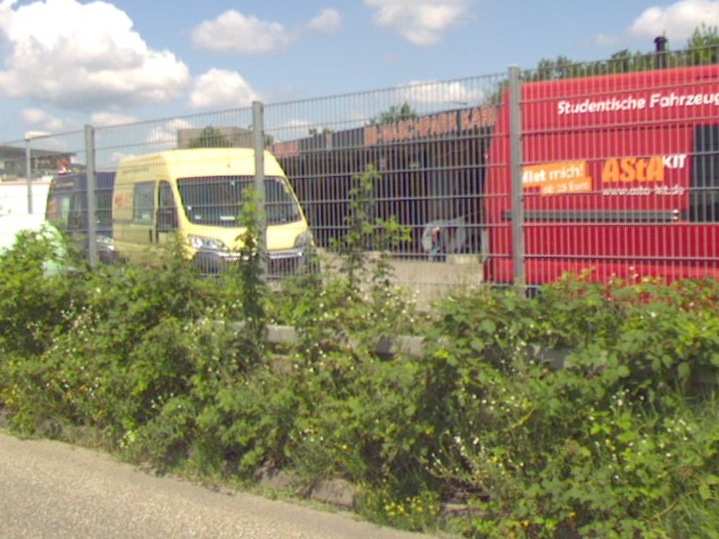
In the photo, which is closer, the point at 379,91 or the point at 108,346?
the point at 108,346

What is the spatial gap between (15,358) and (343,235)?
10.3 feet

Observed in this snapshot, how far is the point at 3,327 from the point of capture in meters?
7.86

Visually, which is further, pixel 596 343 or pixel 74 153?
pixel 74 153

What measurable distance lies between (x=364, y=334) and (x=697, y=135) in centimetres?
228

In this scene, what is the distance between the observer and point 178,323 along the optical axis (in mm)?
6732

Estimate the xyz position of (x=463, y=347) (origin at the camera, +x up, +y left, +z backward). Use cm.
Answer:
(-41, -56, -560)

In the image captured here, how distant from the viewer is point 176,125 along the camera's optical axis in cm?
923

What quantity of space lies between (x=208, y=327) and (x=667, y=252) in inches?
128

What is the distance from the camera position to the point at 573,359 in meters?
5.17

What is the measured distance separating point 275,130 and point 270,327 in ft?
5.95

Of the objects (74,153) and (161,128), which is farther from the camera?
(74,153)

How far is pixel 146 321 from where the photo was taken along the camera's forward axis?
722 cm

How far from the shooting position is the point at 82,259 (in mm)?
8688

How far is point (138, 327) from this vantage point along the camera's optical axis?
23.0ft

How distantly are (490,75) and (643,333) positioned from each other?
110 inches

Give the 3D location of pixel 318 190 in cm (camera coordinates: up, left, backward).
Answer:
(60, 32, -797)

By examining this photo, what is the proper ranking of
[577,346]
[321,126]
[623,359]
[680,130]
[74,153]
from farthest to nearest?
1. [74,153]
2. [321,126]
3. [680,130]
4. [577,346]
5. [623,359]

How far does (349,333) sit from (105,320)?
6.55 ft

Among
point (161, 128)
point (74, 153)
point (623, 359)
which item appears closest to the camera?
point (623, 359)

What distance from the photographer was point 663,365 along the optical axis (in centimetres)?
484

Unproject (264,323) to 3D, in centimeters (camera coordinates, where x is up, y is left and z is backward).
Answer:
(-38, 68, -728)

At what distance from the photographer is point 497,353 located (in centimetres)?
529
